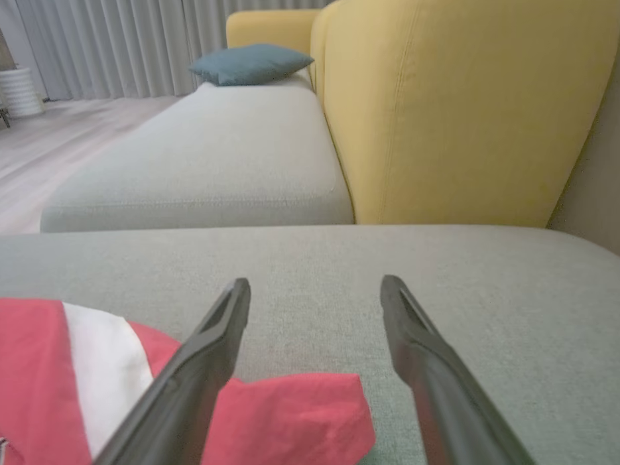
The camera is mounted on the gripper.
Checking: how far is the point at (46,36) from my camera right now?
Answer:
That's 3167mm.
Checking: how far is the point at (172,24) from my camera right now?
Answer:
That's 3196mm.
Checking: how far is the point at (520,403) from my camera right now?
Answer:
That's 191mm.
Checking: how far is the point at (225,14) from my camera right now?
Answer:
That's 3199mm.
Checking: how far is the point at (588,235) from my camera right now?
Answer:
That's 467mm.
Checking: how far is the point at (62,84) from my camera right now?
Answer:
That's 3377mm.
